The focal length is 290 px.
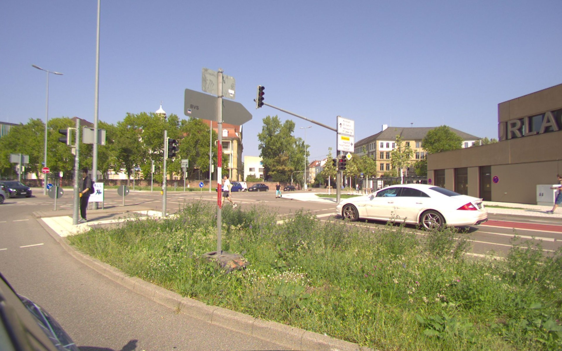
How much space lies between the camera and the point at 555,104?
60.8 ft

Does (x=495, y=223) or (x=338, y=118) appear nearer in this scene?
(x=495, y=223)

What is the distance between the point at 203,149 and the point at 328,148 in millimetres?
42991

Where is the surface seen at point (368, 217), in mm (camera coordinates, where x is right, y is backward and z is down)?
(3238, -10282, 1476)

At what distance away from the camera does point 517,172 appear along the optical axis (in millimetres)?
21086

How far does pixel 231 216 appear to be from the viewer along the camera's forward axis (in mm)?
6860

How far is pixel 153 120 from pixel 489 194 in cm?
6798

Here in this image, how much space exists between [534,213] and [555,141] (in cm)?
867

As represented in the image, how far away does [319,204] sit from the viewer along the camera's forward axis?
63.3 feet

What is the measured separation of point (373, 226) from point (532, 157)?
17.9 meters

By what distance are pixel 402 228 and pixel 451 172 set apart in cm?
2247

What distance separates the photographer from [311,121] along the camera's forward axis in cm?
1897

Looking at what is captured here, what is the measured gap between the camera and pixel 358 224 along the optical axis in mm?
10307

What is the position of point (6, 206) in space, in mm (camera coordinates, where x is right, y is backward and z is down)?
(-17309, -18725, 1963)

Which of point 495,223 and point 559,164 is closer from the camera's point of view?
point 495,223

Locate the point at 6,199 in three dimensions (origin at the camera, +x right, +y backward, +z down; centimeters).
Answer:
(-1787, -1934, 161)

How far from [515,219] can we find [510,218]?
779 mm

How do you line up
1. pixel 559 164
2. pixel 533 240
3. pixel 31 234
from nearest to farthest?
pixel 533 240, pixel 31 234, pixel 559 164

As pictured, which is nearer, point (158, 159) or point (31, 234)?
point (31, 234)

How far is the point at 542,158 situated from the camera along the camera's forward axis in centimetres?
1931

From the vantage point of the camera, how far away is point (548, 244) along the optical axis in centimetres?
694

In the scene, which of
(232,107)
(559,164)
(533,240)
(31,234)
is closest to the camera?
(232,107)

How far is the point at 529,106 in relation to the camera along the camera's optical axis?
20.2m
